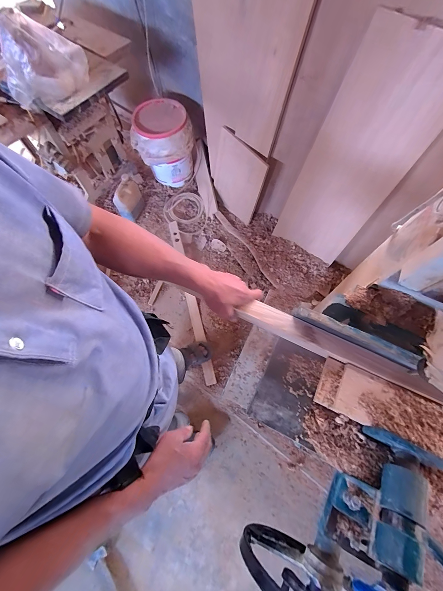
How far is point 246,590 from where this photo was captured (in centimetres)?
101.8

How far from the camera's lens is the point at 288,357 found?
0.56m

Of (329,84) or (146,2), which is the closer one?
(329,84)

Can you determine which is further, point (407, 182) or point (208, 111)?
point (208, 111)

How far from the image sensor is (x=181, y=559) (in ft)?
3.51

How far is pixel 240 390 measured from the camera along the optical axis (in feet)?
4.02

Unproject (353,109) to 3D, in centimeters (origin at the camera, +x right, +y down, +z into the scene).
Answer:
(53.1, -74.5, 103.2)

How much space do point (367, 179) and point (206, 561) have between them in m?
1.76

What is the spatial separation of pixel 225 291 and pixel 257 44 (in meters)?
1.18

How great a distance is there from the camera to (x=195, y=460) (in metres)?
0.43

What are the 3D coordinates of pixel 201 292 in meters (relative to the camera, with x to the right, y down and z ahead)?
(-0.039, -0.005, 0.504)

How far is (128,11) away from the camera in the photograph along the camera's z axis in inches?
52.89

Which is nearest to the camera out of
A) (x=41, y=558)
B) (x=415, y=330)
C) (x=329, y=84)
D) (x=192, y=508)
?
(x=41, y=558)

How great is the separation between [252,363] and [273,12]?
4.660 ft

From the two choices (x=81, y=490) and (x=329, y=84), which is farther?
(x=329, y=84)

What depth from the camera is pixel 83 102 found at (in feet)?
3.28

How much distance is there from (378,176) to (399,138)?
0.15m

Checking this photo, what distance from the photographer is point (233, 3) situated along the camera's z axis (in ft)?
3.45

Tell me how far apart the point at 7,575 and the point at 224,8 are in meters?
1.72

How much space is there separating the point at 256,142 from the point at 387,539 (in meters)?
1.46

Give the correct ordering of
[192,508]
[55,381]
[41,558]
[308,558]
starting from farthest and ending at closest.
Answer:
[192,508] → [308,558] → [41,558] → [55,381]

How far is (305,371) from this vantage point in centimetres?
55.1

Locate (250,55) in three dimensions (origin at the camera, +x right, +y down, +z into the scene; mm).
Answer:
(124, -1045, 1120)
